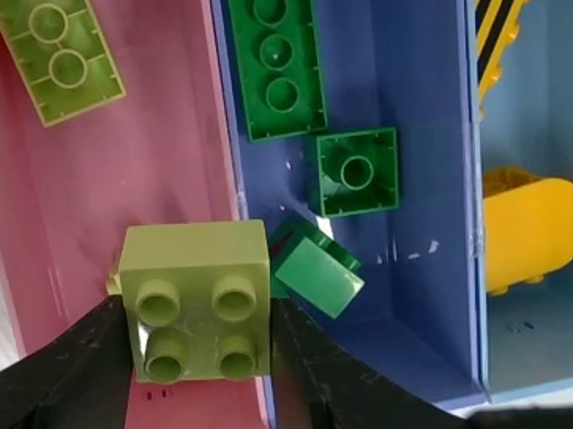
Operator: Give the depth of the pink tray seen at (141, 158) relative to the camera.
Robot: 0.246 m
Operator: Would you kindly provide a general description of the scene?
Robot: The photo looks down on three adjacent trays, coloured pink, dark blue and lighter blue, containing toy building bricks. The bricks are grouped by colour, with yellow-green ones at the left, green ones in the middle and orange-yellow ones at the right. Black gripper fingers hold a yellow-green brick in the foreground.
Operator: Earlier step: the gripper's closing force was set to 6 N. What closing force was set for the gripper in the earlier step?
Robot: 6 N
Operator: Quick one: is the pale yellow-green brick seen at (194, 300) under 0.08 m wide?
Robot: Yep
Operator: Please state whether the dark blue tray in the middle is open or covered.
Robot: Open
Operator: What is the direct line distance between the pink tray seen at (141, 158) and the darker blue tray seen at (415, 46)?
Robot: 0.110 m
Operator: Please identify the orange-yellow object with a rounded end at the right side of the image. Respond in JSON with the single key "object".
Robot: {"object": "toy building brick"}
